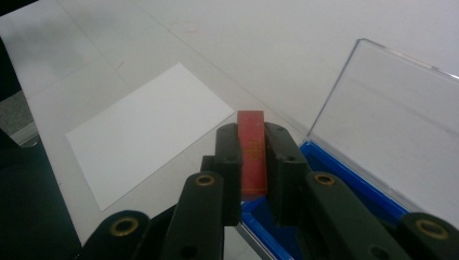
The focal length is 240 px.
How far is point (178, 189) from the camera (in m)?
0.199
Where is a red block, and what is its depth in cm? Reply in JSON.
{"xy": [251, 151], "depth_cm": 9.5}
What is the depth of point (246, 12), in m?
0.325
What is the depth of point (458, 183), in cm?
17.1
